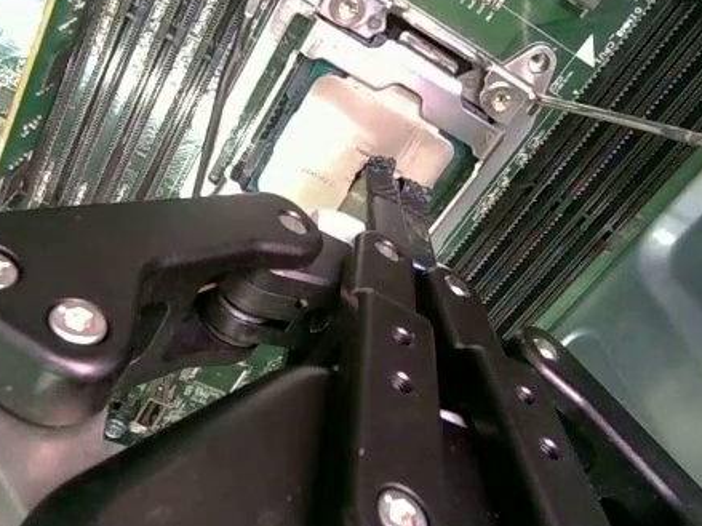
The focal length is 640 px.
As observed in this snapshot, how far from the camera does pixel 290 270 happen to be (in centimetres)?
11.0

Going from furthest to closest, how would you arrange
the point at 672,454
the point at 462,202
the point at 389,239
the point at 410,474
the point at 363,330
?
the point at 462,202 → the point at 672,454 → the point at 389,239 → the point at 363,330 → the point at 410,474

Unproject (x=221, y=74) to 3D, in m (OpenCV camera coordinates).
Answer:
(-0.033, -0.048, 0.161)

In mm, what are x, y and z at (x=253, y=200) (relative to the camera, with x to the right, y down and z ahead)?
(-17, -11, 112)

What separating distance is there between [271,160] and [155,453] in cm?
11.5

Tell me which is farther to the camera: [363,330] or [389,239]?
[389,239]

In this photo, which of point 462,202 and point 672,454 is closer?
point 672,454

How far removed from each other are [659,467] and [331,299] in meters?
0.059

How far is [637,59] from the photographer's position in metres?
0.165

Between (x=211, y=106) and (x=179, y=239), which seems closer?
(x=179, y=239)

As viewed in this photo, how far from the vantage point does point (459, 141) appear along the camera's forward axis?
17.1 cm

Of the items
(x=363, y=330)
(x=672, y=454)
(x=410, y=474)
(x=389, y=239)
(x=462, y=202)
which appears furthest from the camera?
(x=462, y=202)

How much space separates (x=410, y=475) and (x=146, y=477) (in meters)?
0.027

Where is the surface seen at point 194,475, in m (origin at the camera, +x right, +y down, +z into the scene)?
(-0.016, 0.021, 0.064)

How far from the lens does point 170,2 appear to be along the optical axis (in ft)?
0.491

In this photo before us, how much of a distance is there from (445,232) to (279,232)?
0.305 feet

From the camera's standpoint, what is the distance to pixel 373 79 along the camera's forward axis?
159mm

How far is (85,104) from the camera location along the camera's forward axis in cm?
16.1

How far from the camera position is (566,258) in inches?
7.84

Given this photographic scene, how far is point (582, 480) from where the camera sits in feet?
0.269

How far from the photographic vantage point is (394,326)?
94 mm

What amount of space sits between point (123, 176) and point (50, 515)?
0.132 m

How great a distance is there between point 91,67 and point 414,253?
95 mm
